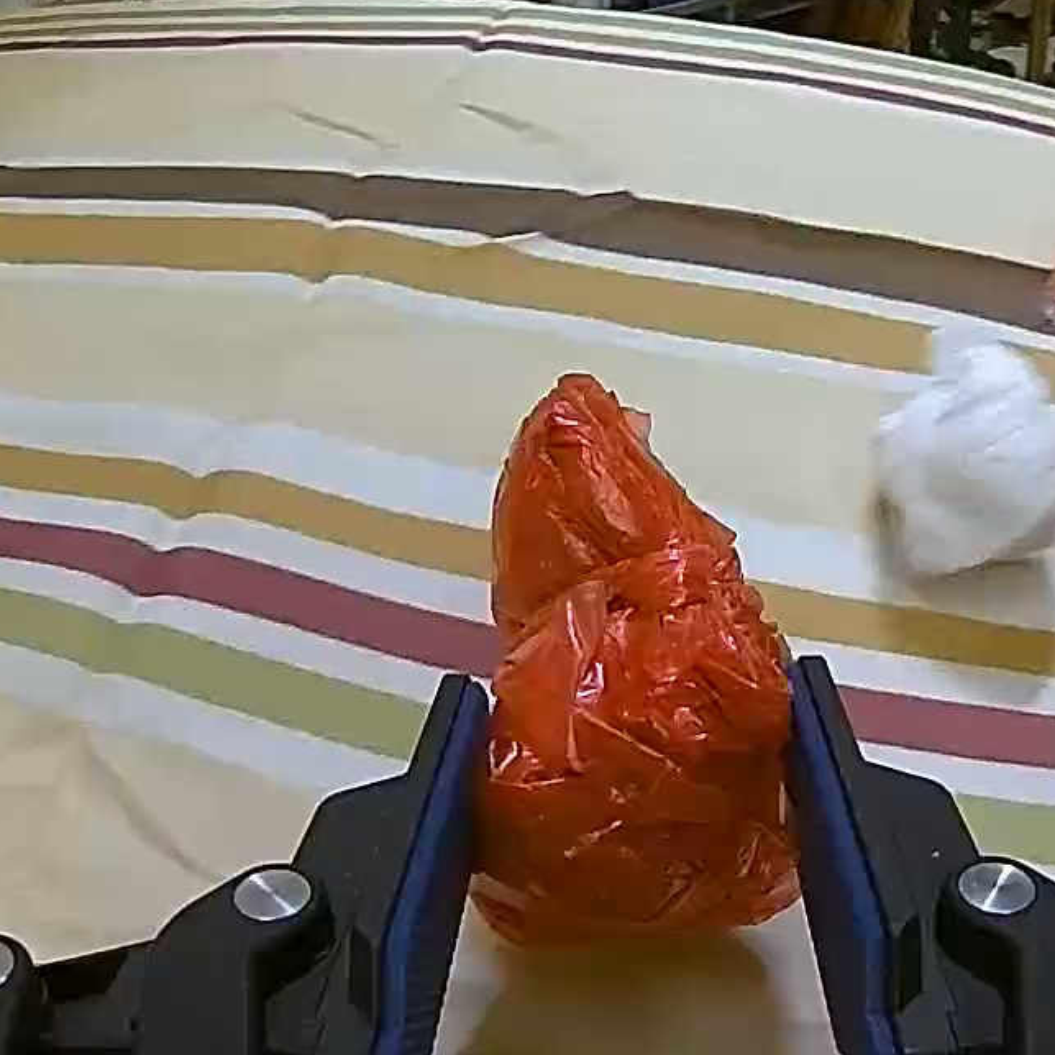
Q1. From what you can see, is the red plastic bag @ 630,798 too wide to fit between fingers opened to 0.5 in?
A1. yes

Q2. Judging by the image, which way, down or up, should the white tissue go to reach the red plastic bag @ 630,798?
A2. down

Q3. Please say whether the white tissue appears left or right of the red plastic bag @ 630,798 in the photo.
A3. right

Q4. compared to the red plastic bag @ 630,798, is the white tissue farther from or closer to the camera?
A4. farther

